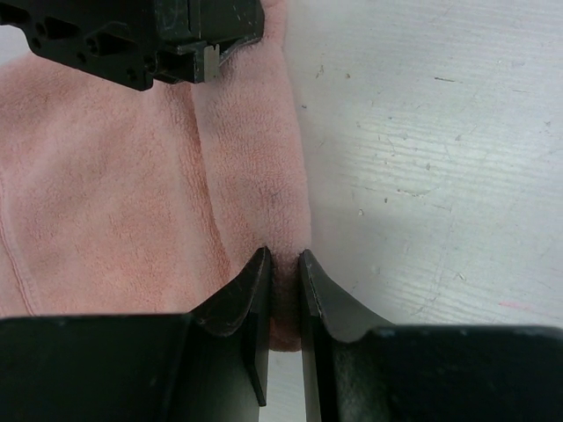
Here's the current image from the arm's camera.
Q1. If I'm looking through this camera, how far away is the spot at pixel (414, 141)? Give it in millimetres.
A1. That's 176 mm.

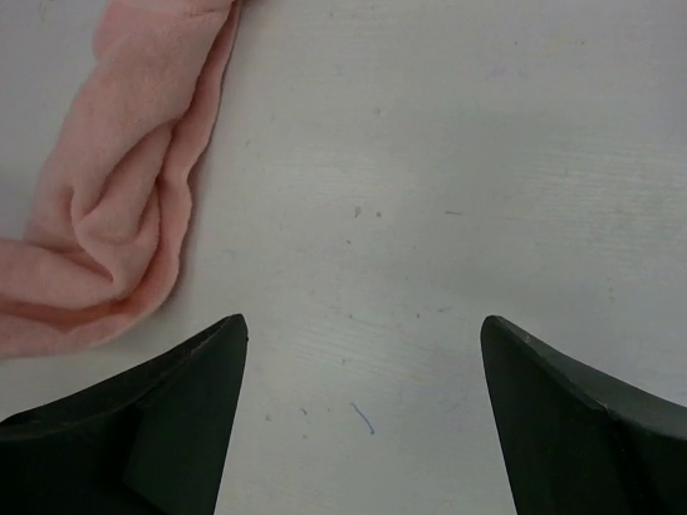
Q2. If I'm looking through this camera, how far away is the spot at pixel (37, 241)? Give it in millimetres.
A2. That's 407 mm.

